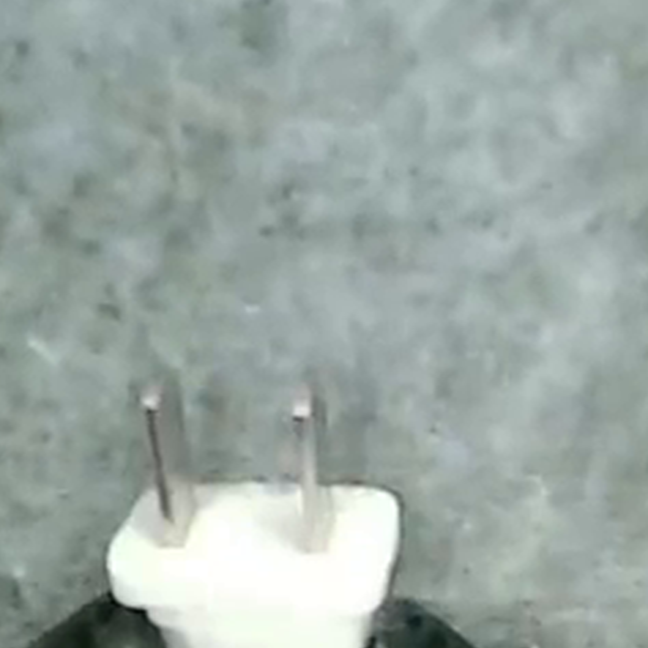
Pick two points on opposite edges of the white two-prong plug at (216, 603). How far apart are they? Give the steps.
Real span ≈ 2.3 cm
Edges: (111, 580), (367, 636)
Span in the image = √((367 − 111)² + (636 − 580)²) = 262 px
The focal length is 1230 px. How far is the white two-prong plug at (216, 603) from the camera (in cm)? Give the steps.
Depth = focal length × real span ÷ span in the image = 1230 × 2.3 ÷ 262 = 10.8 cm
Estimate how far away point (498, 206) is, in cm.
10.0
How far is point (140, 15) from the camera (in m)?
0.094
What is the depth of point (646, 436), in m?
0.109
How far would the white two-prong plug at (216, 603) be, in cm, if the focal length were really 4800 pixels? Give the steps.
Depth = focal length × real span ÷ span in the image = 4800 × 2.3 ÷ 262 = 42.1 cm
